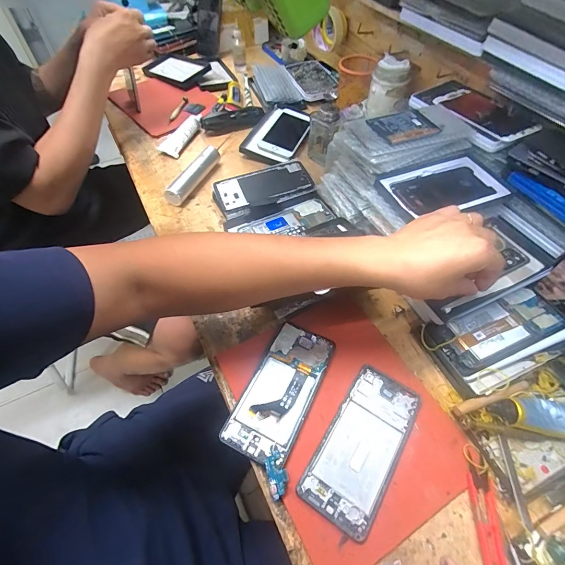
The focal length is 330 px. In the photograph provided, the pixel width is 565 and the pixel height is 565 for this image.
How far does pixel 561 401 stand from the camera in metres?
0.38

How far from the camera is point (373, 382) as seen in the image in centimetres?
38.9

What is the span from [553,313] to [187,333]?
0.62 meters

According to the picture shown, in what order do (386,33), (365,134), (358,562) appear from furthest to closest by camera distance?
(386,33)
(365,134)
(358,562)

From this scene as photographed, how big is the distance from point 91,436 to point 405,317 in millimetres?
502

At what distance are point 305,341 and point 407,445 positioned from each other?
0.519ft

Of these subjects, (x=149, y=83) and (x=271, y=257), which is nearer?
(x=271, y=257)

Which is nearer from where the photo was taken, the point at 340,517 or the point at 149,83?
the point at 340,517

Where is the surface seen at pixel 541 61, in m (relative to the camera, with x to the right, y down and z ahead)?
(0.309, -0.264, 0.391)

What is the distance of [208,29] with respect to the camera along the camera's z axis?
85.2 centimetres

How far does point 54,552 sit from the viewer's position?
26.9 centimetres

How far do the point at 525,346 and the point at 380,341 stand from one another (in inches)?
6.49

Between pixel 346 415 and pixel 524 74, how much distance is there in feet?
1.56

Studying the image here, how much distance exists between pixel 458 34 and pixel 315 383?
525 mm

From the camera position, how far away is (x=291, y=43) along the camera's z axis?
2.790 feet

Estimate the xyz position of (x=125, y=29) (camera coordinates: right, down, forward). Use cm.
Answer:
(-25.5, -41.1, 53.1)

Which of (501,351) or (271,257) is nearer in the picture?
(271,257)

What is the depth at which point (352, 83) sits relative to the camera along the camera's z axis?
0.69 m

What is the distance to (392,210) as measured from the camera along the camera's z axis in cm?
43.1

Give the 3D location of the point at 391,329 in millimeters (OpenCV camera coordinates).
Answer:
(147, 64, 440)

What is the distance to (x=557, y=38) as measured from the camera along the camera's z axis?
1.209 feet

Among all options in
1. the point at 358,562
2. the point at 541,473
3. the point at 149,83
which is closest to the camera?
the point at 358,562

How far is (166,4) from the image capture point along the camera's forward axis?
3.177 ft
